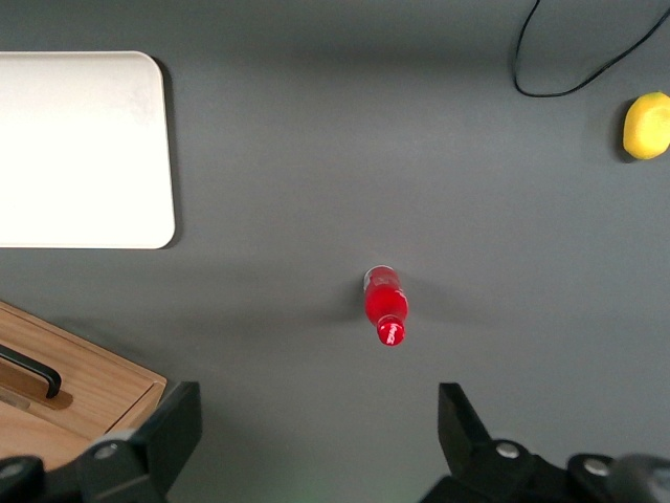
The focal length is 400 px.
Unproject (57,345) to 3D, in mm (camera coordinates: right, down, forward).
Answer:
(-423, 140, 597)

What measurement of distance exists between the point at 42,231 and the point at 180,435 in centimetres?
62.2

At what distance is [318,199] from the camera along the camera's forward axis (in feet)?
1.894

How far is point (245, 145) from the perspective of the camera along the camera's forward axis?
56.4 centimetres

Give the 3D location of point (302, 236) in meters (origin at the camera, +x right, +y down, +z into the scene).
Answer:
(-0.055, -0.023, 0.589)

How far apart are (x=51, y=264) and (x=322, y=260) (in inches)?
16.39

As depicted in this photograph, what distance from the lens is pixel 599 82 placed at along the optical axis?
53.2 cm

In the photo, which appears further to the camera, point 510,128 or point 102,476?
point 510,128

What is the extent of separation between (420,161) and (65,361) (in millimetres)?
581

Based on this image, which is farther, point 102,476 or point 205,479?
point 205,479

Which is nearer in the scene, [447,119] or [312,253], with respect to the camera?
[447,119]

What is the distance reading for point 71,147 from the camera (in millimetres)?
572

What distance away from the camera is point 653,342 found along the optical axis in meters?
0.607

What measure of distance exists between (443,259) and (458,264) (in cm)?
2.3

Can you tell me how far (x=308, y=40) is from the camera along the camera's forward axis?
0.532m

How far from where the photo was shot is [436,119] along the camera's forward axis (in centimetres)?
54.9

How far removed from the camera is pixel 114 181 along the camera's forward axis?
1.903 feet

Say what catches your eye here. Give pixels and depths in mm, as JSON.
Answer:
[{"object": "red bottle", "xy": [386, 306], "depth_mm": 454}]
